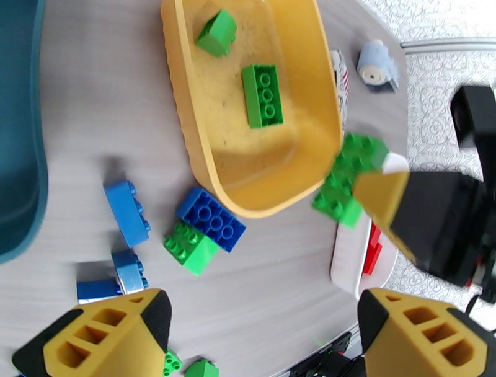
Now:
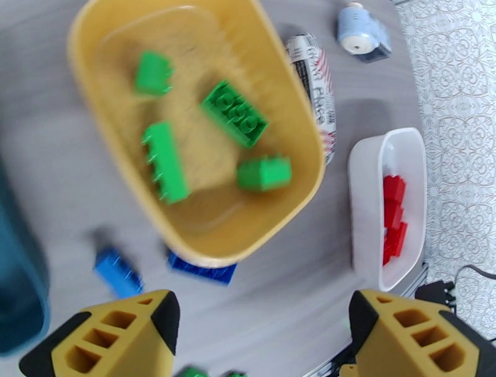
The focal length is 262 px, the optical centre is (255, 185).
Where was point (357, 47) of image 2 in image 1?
[372, 76]
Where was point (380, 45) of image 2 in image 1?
[392, 80]
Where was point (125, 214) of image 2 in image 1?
[150, 150]
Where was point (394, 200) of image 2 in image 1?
hidden
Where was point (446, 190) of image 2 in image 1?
hidden
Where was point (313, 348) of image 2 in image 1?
[279, 351]
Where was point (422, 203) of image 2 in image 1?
hidden
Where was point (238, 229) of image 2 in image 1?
[256, 194]
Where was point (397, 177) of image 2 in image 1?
hidden
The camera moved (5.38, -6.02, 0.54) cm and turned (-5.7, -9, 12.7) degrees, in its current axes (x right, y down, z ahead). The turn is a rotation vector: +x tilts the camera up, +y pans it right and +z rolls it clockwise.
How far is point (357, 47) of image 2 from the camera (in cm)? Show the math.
Match in image 1: (372, 76)
Lens distortion: too large to triangulate
Estimated depth ≈ 30.9 cm
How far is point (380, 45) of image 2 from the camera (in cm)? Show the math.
Match in image 1: (392, 80)
Lens distortion: too large to triangulate
Estimated depth ≈ 29.8 cm
